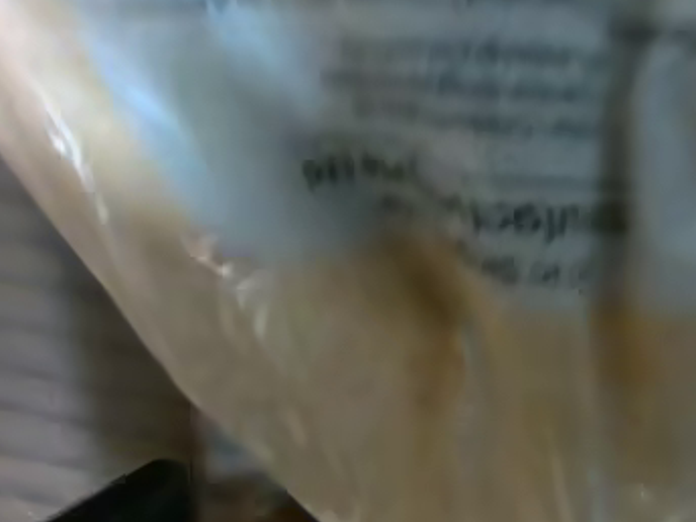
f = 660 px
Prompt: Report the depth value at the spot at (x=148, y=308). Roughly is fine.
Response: It's roughly 9 cm from the lens.

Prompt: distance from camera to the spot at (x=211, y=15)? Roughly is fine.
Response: I'd say 8 cm.

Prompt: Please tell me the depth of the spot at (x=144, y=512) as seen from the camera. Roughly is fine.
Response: Around 9 cm.

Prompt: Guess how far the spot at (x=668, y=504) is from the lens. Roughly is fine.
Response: The depth is 8 cm.

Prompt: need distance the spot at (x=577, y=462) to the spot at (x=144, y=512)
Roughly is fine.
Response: 5 cm or so.

